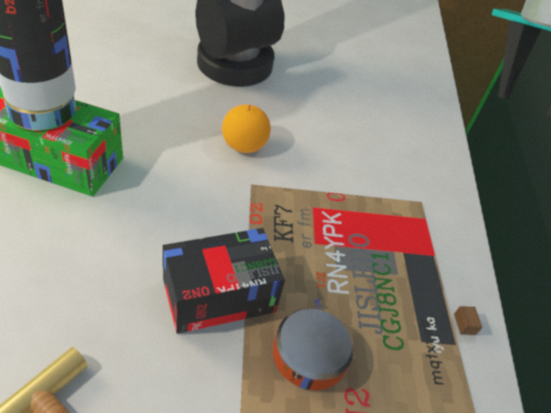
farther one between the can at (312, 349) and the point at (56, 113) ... point at (56, 113)
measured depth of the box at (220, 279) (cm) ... 57.1
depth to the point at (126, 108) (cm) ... 85.0
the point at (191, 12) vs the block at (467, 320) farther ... point at (191, 12)
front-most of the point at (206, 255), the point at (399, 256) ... point at (206, 255)
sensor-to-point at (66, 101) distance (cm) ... 65.6
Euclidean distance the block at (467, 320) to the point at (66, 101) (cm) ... 55.7
